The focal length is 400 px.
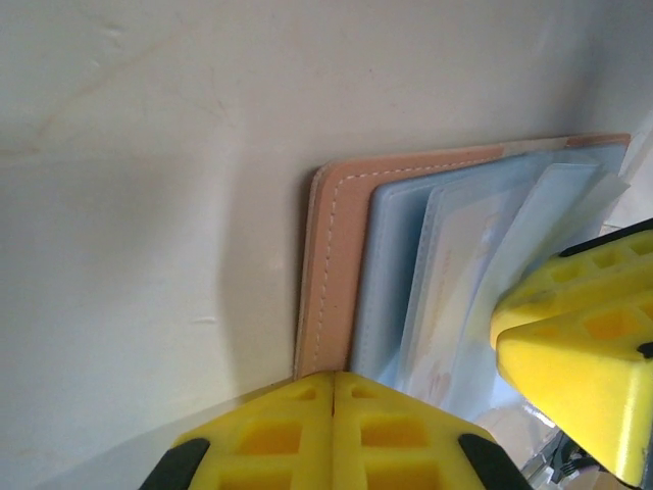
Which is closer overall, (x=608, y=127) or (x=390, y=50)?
(x=390, y=50)

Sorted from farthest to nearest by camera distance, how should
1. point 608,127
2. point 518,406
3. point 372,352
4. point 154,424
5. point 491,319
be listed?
point 518,406 > point 608,127 > point 491,319 > point 372,352 > point 154,424

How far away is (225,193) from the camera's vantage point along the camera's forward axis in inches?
2.47

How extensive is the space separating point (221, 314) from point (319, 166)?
3.1cm

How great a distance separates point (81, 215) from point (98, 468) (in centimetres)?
4.3

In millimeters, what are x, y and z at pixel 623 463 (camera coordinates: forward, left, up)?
(94, -71, -52)

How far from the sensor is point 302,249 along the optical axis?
0.252 ft

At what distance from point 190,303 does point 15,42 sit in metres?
0.040

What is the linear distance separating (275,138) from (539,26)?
0.268 ft

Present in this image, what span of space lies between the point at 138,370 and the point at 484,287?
0.317 ft

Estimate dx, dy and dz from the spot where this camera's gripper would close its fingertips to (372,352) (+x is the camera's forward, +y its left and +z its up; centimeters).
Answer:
(0.1, -0.9, 0.9)

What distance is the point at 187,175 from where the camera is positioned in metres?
0.058

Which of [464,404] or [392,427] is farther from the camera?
[464,404]

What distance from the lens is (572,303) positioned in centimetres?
11.8

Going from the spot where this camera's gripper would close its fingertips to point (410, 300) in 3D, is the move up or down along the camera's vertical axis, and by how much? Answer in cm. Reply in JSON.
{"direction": "up", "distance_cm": 2.1}

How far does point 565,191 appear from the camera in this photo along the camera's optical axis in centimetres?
14.0

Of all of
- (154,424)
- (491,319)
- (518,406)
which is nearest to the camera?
(154,424)

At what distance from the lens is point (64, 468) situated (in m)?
0.062

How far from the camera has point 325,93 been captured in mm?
68

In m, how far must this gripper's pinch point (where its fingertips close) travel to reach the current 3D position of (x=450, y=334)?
0.043

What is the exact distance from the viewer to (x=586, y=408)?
0.098 m

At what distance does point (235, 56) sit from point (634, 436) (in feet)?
0.376

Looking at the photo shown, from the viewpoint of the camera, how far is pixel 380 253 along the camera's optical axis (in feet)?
0.271

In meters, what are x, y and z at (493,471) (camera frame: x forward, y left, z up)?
(0.054, -0.023, -0.031)

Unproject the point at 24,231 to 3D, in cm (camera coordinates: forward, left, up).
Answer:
(4.8, 3.6, 0.2)

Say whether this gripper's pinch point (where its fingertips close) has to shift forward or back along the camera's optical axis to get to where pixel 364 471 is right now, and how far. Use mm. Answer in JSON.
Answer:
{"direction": "back", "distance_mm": 37}

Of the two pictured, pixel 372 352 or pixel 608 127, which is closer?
pixel 372 352
